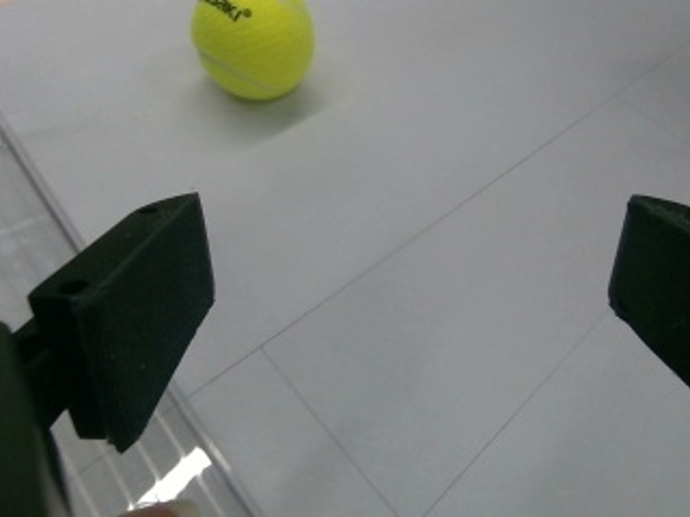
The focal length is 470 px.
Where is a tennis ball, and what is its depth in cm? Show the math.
Pixel: (253, 37)
Endpoints: (197, 49), (311, 49)
Size in pixels = 311 - 197 = 114 px
True size: about 6.0 cm
Distance from the camera = focal length * true size / size in pixels = 470 * 6.0 / 114 = 24.7 cm
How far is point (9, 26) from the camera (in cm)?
28.8
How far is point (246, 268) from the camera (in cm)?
21.6
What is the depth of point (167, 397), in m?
0.179
